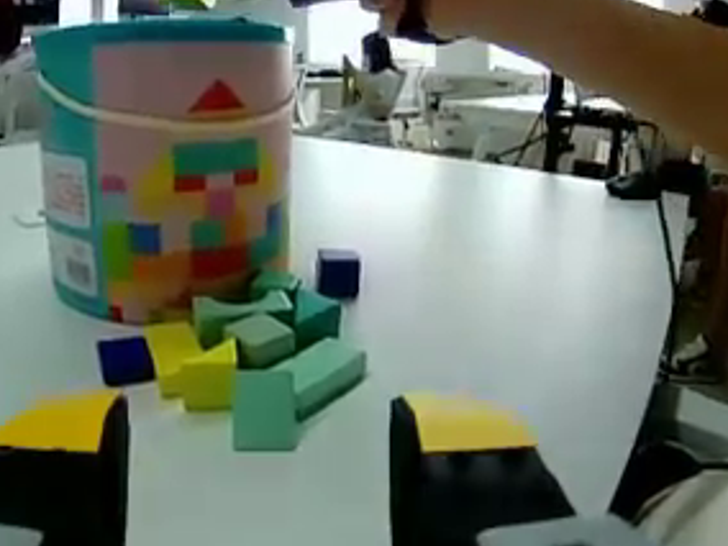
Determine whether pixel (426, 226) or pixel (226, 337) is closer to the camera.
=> pixel (226, 337)
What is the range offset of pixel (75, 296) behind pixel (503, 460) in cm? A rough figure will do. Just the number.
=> 26
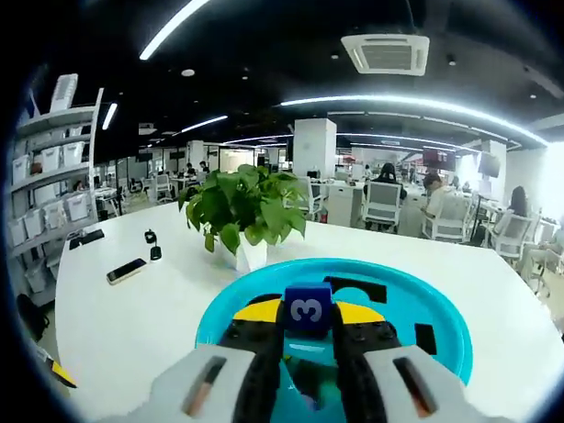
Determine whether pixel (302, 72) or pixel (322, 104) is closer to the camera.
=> pixel (302, 72)
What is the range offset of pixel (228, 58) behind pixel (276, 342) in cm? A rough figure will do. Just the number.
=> 199
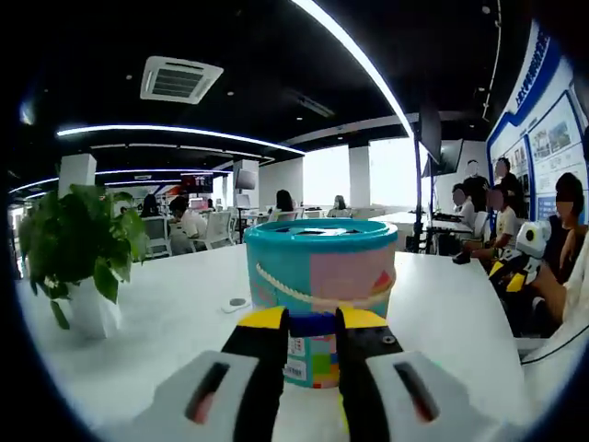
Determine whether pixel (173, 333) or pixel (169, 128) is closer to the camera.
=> pixel (173, 333)
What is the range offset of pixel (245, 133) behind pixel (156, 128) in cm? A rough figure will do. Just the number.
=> 188
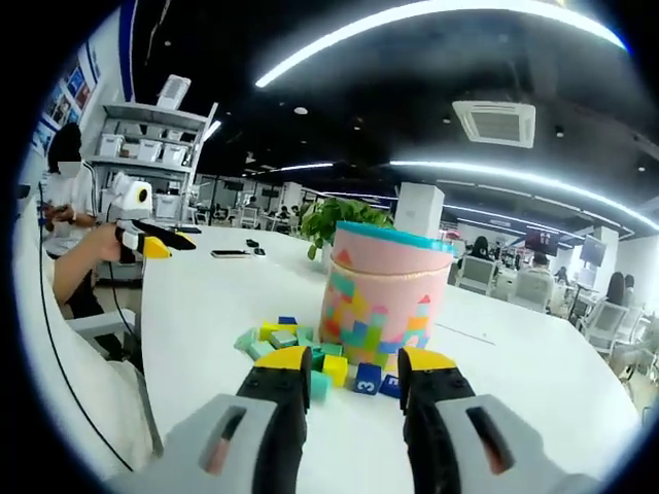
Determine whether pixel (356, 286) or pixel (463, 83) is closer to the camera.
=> pixel (356, 286)
